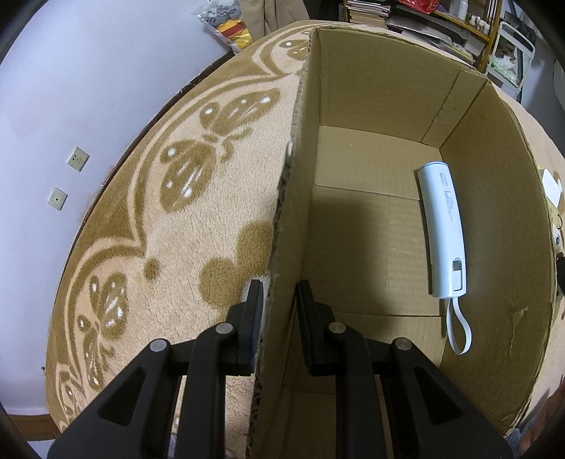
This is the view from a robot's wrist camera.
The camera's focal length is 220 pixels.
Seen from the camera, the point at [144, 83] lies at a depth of 0.660 meters.
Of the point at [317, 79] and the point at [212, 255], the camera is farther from the point at [212, 255].
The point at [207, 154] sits 0.224 meters from the camera.
